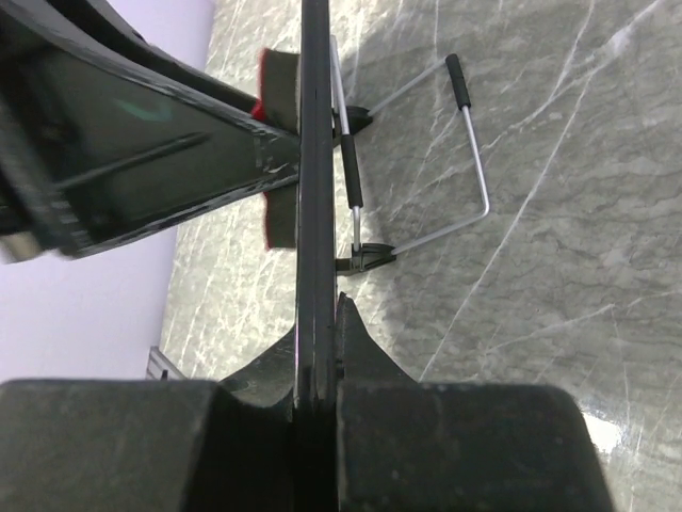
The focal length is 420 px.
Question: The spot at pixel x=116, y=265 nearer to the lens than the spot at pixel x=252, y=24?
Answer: no

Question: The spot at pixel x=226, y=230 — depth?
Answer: approximately 654 millimetres

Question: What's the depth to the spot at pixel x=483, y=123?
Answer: approximately 333 millimetres

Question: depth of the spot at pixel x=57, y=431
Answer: approximately 31 millimetres

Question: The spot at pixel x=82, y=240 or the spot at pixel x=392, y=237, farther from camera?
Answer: the spot at pixel x=392, y=237

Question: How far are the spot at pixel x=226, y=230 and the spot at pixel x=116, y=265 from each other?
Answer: approximately 280 millimetres

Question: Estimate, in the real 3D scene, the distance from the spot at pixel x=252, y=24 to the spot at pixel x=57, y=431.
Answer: approximately 764 millimetres

